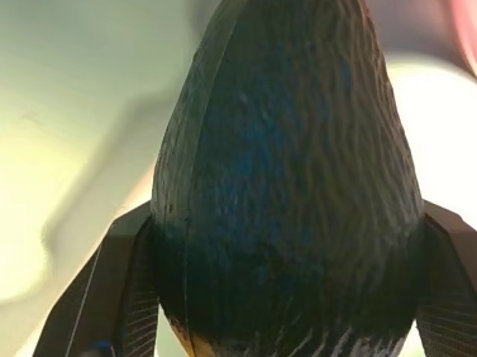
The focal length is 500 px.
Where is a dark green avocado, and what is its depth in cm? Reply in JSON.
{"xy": [287, 205], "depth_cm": 9.0}
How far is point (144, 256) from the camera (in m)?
0.104
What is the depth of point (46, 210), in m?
0.196
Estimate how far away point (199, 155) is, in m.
0.095
